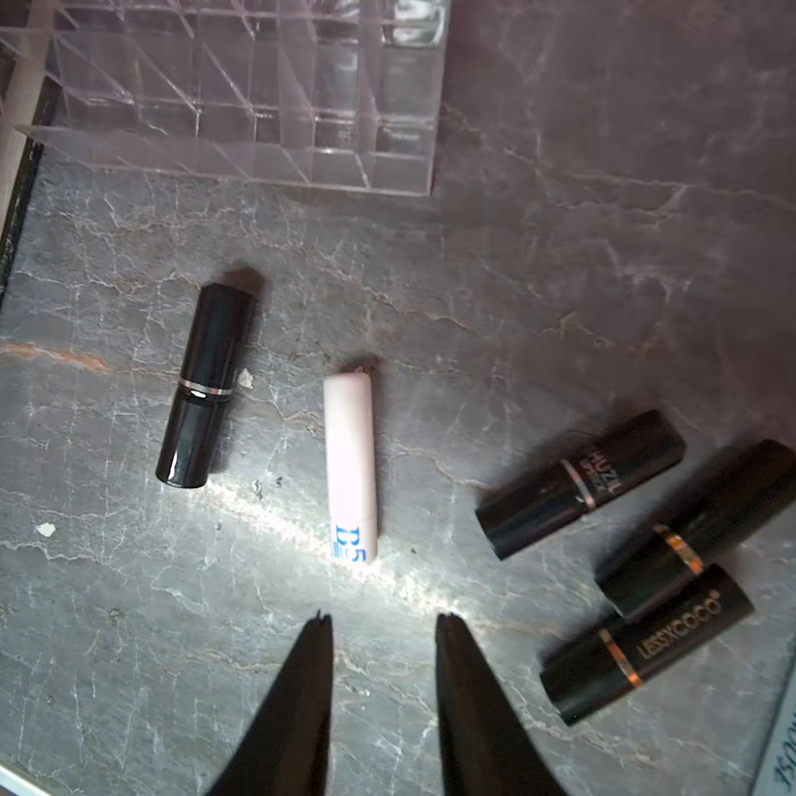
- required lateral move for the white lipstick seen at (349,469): Left
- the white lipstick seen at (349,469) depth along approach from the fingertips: 0.08 m
